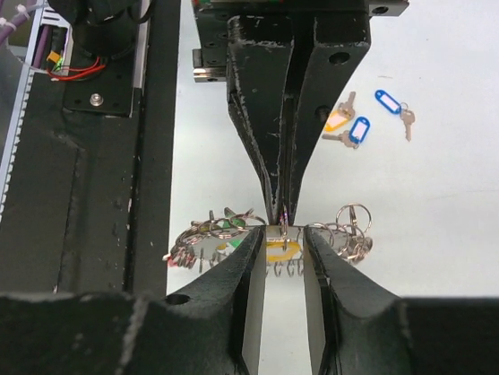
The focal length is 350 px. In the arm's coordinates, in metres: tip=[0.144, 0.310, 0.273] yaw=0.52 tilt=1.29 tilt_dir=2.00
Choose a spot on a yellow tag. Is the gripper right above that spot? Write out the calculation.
Yellow tag: pixel (339, 120)
Where the gripper would land: (220, 296)
Gap right in the image ≈ 0.151 m
Gap up in the image ≈ 0.243 m
Image right, in the arm's axes = (cos(yaw), sin(yaw)) = (cos(0.52), sin(0.52)) = (0.868, 0.497)
Image up, in the arm's axes = (-sin(yaw), cos(yaw)) = (-0.497, 0.868)
Move = gap right × image right + gap up × image up = 0.151 × (0.868, 0.497) + 0.243 × (-0.497, 0.868) = (0.010, 0.286) m
New position = tip + move = (0.144, 0.310) + (0.010, 0.286) = (0.154, 0.596) m
Length of the move = √(0.010² + 0.286²) = 0.286 m
Lined up (within 0.02 m)? 0.286 ≥ 0.02, so no
